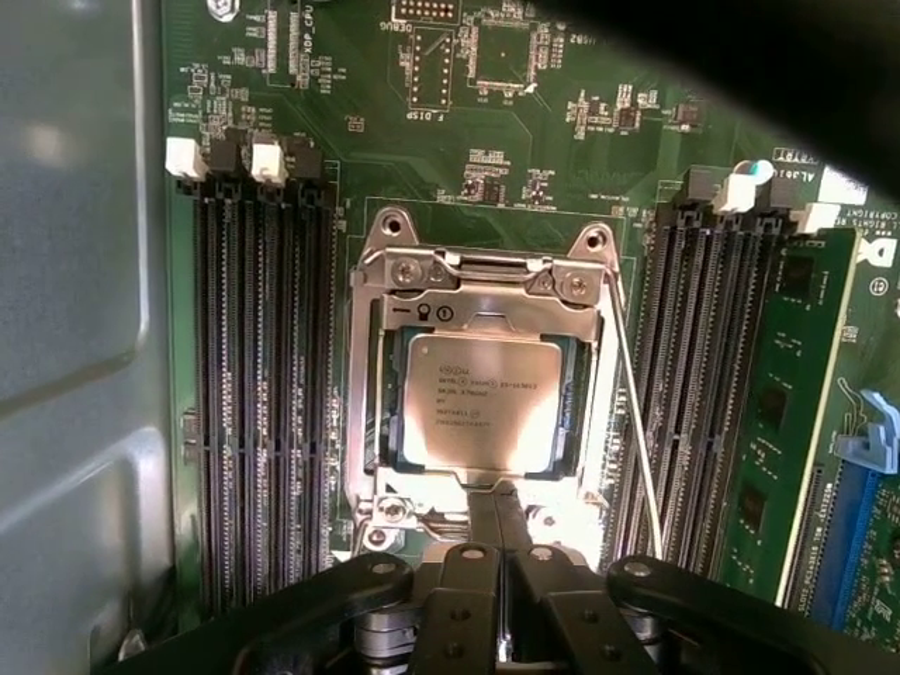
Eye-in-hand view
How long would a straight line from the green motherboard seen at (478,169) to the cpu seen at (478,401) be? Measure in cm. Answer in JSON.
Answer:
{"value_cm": 6.3}
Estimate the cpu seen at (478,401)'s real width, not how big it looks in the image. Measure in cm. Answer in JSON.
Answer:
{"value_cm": 4.4}
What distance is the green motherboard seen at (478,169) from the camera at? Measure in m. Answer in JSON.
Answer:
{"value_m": 0.150}
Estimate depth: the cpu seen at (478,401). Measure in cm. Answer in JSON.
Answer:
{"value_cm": 15.5}
